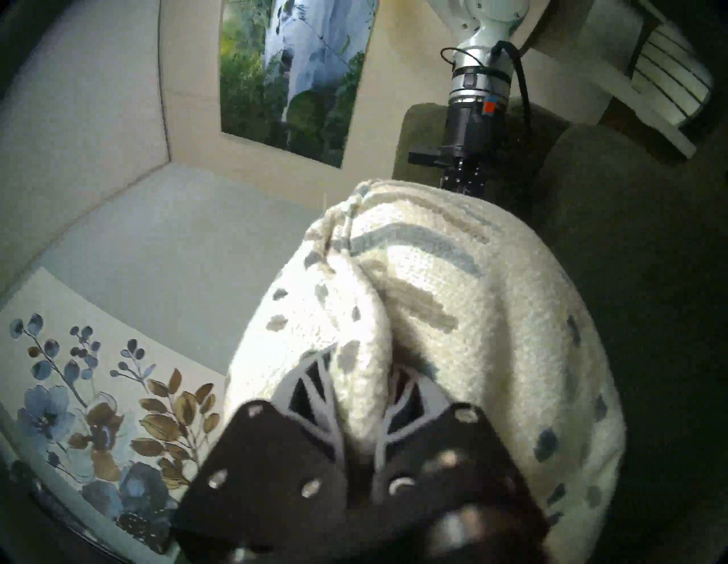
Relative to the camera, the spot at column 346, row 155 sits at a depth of 153.2 cm.
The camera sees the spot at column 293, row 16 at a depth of 108.2 cm.
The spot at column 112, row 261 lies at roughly 114.0 cm from the camera.
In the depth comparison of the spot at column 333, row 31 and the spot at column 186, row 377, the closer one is the spot at column 186, row 377.
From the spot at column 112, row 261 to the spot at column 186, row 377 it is 74.9 cm.
